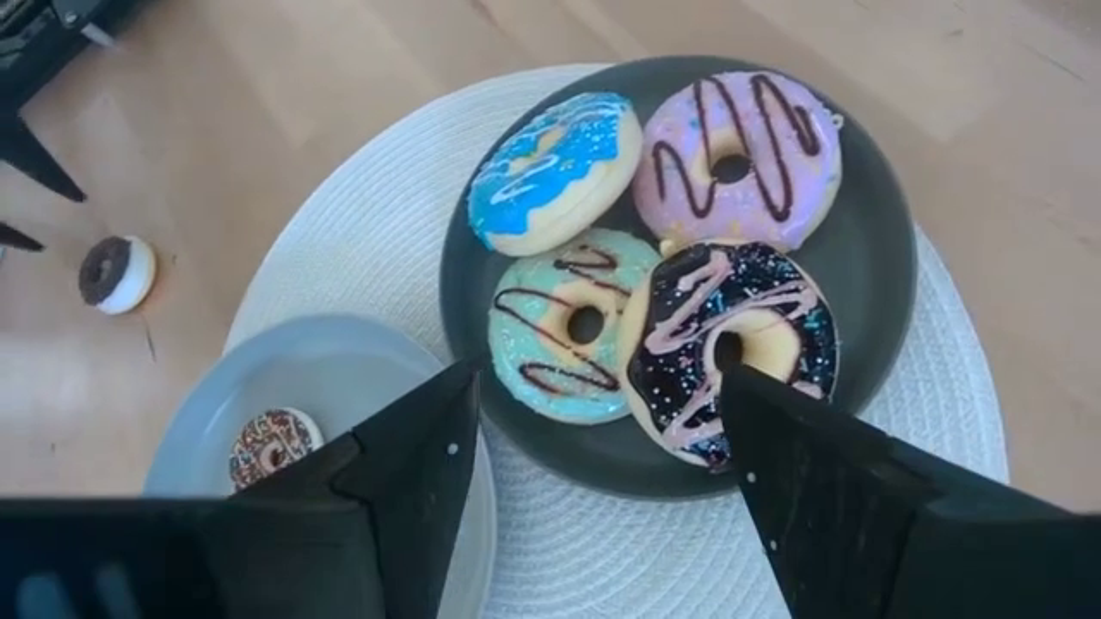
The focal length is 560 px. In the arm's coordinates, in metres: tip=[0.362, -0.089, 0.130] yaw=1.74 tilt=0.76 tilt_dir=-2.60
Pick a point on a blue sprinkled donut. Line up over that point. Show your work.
Blue sprinkled donut: pixel (553, 179)
Spot straight below the gripper: (668, 451)
Offset right in the picture ≈ -0.034 m
Offset up in the picture ≈ 0.099 m
Picture right, in the arm's axes = (cos(yaw), sin(yaw)) = (cos(1.74), sin(1.74)) = (-0.168, 0.986)
Picture up, in the arm's axes = (-sin(yaw), cos(yaw)) = (-0.986, -0.168)
Move = offset right * picture right + offset up * picture up = -0.034 * (-0.168, 0.986) + 0.099 * (-0.986, -0.168) = (-0.092, -0.050) m
Target = tip + move = (0.362, -0.089) + (-0.092, -0.050) = (0.270, -0.139) m
Distance to move = sqrt((-0.092)^2 + (-0.050)^2) = 0.105 m
Lined up before the move (within 0.02 m)? 0.105 >= 0.02, so no
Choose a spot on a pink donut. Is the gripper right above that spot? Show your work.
Pink donut: pixel (750, 114)
Spot straight below the gripper: (668, 451)
Offset right in the picture ≈ 0.041 m
Offset up in the picture ≈ 0.135 m
Picture right, in the arm's axes = (cos(yaw), sin(yaw)) = (cos(1.74), sin(1.74)) = (-0.168, 0.986)
Picture up, in the arm's axes = (-sin(yaw), cos(yaw)) = (-0.986, -0.168)
Move = offset right * picture right + offset up * picture up = 0.041 * (-0.168, 0.986) + 0.135 * (-0.986, -0.168) = (-0.140, 0.018) m
Target = tip + move = (0.362, -0.089) + (-0.140, 0.018) = (0.222, -0.071) m
Distance to move = sqrt((-0.140)^2 + 0.018^2) = 0.141 m
Lined up (within 0.02 m)? 0.141 >= 0.02, so no
